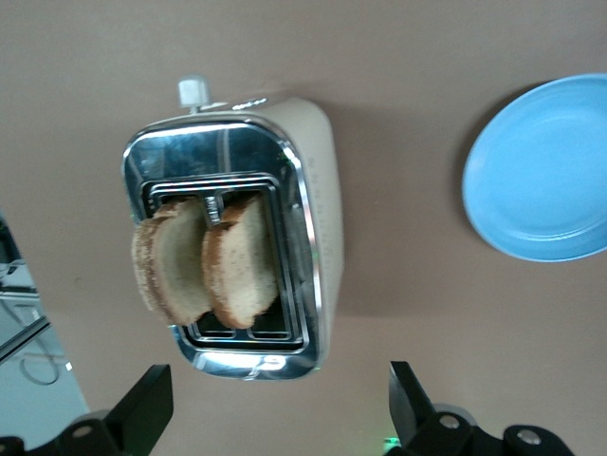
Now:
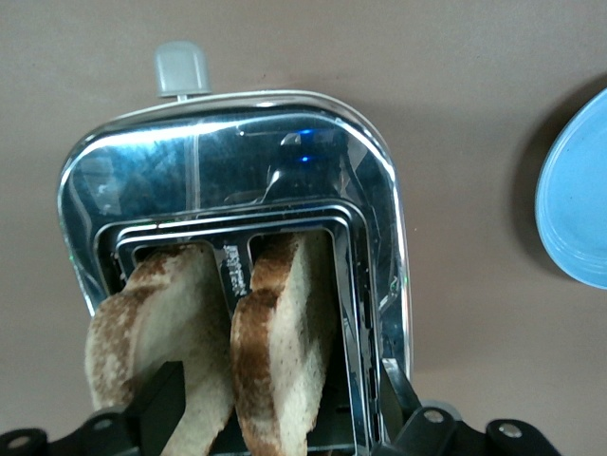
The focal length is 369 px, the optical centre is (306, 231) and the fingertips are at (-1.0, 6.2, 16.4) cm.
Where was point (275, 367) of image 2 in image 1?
[227, 263]
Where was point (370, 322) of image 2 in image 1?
[288, 249]
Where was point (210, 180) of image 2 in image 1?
[198, 159]
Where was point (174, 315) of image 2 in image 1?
[179, 234]
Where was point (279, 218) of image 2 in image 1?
[235, 183]
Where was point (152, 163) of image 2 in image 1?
[169, 149]
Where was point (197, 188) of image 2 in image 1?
[192, 164]
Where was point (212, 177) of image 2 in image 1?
[199, 158]
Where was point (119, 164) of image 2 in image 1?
[152, 149]
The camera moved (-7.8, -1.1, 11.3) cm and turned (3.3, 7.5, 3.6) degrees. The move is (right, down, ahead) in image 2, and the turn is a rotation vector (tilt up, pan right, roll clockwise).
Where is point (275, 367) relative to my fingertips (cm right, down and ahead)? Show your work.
Match in image 1: (227, 263)
Lens distortion: small
Corrected for the turn = (227, 263) rotated by (-3.3, -7.5, -3.6) degrees = (177, 293)
Disparity in x = 177 − 275 = -98 px
Pixels from centre = 177 − 306 = -129 px
Depth = (focal length × move right − pixels from centre × move ahead) / disparity = (369 × (-7.8) − (-129) × 11.3) / (-98) = (-2878.2 − (-1457.7)) / (-98) = -1420.5 / (-98) = 14.5 cm
Right of the camera = (x − centre x) × depth / focal length = (275 − 306) × 14.5 / 369 = -1.2 cm
Down from the camera = (y − centre y) × depth / focal length = (367 − 231) × 14.5 / 369 = 5.3 cm
From the fingertips = (right, down, depth) − fingertips = (-1.2, 5.3, 14.5) − (-1.0, 6.2, 16.4) = (-0.2, -0.9, -1.9) cm
Between the fingers? maybe
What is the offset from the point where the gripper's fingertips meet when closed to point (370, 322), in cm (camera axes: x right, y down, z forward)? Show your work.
Match in image 1: (288, 249)
Lens distortion: small
Corrected for the turn = (288, 249) rotated by (-3.3, -7.5, -3.6) degrees = (241, 273)
Disparity in x = 241 − 370 = -129 px
Pixels from centre = 241 − 306 = -65 px
Depth = (focal length × move right − pixels from centre × move ahead) / disparity = (369 × (-7.8) − (-65) × 11.3) / (-129) = (-2878.2 − (-734.5)) / (-129) = -2143.7 / (-129) = 16.6 cm
Right of the camera = (x − centre x) × depth / focal length = (370 − 306) × 16.6 / 369 = 2.9 cm
Down from the camera = (y − centre y) × depth / focal length = (322 − 231) × 16.6 / 369 = 4.1 cm
From the fingertips = (right, down, depth) − fingertips = (2.9, 4.1, 16.6) − (-1.0, 6.2, 16.4) = (3.9, -2.1, 0.2) cm
Between the fingers? no
